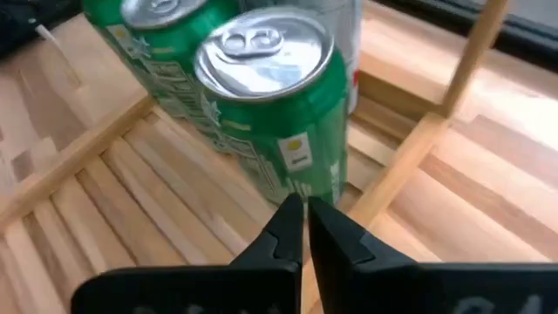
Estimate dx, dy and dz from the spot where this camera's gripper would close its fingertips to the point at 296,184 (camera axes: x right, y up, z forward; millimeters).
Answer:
(-4, 4, 40)

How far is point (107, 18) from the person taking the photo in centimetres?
17.0

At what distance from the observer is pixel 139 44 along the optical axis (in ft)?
0.477

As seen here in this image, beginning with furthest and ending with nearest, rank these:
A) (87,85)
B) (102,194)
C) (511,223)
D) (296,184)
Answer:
(87,85) → (102,194) → (511,223) → (296,184)

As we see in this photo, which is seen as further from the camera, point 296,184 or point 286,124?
point 296,184

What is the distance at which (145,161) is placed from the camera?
0.257 m

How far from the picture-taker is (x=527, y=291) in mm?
35

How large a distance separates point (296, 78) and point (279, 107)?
0.48 inches

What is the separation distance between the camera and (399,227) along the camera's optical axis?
0.617 feet

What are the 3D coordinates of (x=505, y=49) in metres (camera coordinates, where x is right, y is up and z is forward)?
(0.196, 0.095, 0.248)

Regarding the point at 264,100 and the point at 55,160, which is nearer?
the point at 264,100

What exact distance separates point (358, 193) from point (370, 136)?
0.051 meters

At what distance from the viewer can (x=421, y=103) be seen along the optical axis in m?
0.224

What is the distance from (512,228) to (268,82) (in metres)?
0.182

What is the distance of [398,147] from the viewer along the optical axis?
22.1 cm

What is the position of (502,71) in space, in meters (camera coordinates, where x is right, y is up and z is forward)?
(0.187, 0.073, 0.239)

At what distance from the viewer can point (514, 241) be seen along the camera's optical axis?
172 mm

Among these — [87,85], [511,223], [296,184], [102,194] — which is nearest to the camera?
[296,184]

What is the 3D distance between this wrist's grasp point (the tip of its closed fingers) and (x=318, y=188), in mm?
52

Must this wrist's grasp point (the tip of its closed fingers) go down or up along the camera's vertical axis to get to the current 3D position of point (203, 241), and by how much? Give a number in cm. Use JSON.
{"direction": "down", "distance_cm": 4.4}

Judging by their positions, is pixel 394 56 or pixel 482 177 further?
pixel 394 56

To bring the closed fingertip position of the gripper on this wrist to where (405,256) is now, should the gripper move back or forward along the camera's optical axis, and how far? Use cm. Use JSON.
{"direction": "back", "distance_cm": 4.8}

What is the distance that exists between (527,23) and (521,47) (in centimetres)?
2.6

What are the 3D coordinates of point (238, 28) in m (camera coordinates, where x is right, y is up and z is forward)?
(-0.019, 0.054, 0.118)

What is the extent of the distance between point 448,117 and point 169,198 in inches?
9.04

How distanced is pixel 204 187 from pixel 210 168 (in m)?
0.018

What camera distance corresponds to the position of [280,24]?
0.381 ft
